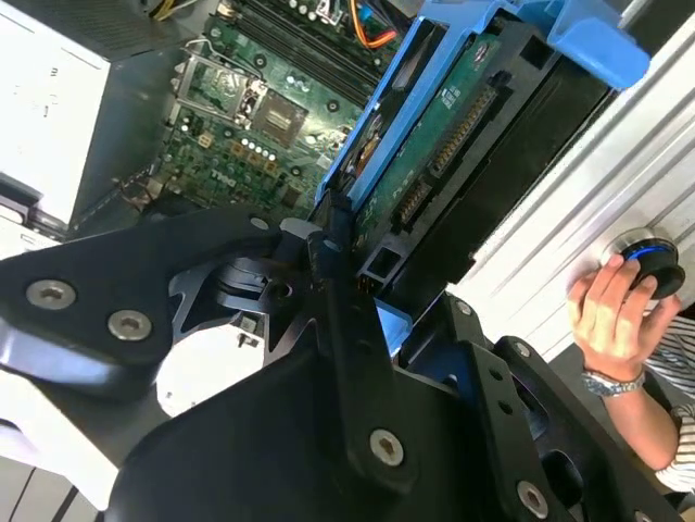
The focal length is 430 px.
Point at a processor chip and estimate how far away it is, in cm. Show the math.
Position in the image: (278, 119)
Edge pixels: (259, 107), (299, 130)
Apparent size = √((299 − 259)² + (130 − 107)²) = 46 px
Real size ≈ 4.2 cm
Distance from the camera = focal length × real size ÷ apparent size = 430 × 4.2 ÷ 46 = 39.3 cm
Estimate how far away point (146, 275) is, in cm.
8.1
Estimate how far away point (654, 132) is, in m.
0.409
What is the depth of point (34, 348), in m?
0.063
